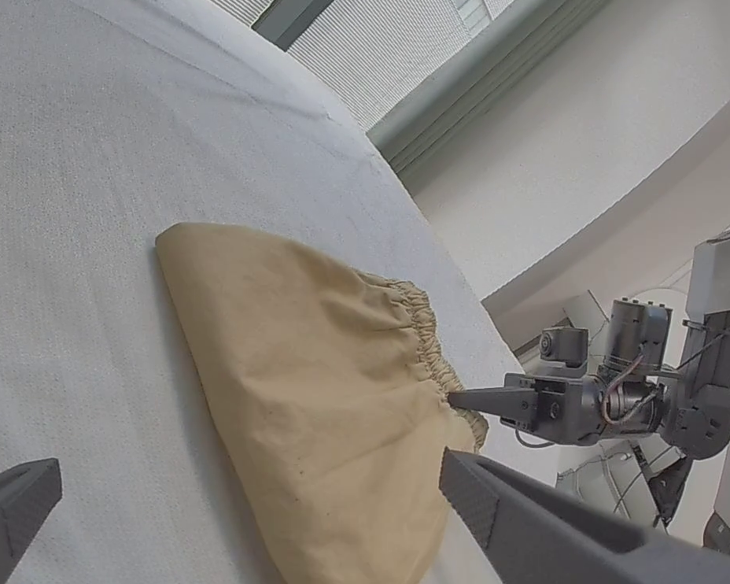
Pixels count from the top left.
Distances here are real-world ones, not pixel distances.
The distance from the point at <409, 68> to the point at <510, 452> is 159 cm.
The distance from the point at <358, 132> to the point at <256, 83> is 64 cm.
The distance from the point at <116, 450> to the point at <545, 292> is 253 cm.
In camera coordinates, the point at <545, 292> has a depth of 239 cm.
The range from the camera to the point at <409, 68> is 166 cm.
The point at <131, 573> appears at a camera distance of 13 cm.
